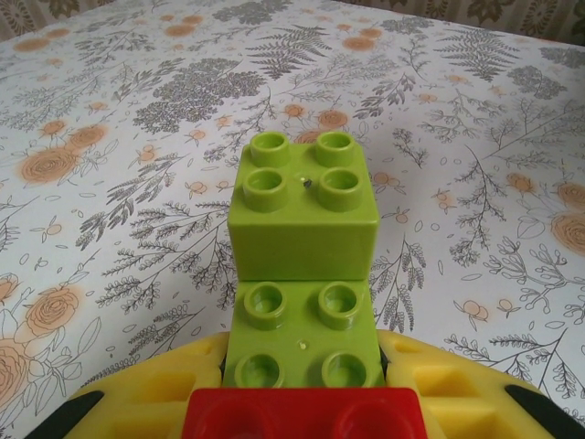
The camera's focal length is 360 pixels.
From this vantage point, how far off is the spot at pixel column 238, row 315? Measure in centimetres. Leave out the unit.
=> 8.0
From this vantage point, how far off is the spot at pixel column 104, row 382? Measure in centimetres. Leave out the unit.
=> 6.6
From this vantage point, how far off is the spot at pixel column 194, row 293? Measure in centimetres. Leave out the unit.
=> 20.8
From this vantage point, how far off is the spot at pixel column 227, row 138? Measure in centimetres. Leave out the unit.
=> 31.0
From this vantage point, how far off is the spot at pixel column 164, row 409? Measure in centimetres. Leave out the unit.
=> 5.8
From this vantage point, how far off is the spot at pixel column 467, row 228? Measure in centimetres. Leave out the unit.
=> 24.2
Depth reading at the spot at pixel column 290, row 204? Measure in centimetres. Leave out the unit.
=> 7.6
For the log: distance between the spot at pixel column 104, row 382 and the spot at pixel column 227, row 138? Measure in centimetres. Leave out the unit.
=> 26.6
